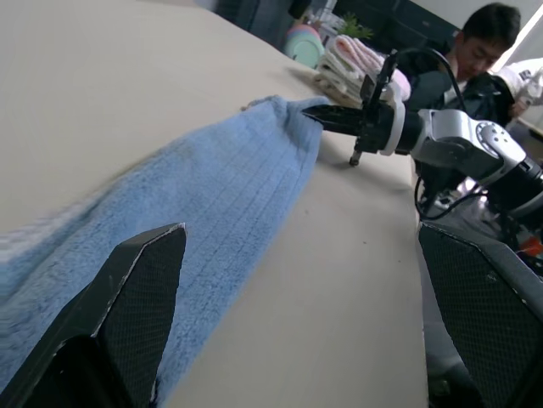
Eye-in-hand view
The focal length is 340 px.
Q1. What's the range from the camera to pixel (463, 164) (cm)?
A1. 38.7

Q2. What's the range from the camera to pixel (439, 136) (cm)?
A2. 37.2

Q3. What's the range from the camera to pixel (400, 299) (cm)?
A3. 26.2

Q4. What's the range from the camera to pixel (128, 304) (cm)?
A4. 6.7

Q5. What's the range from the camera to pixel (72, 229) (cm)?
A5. 16.8

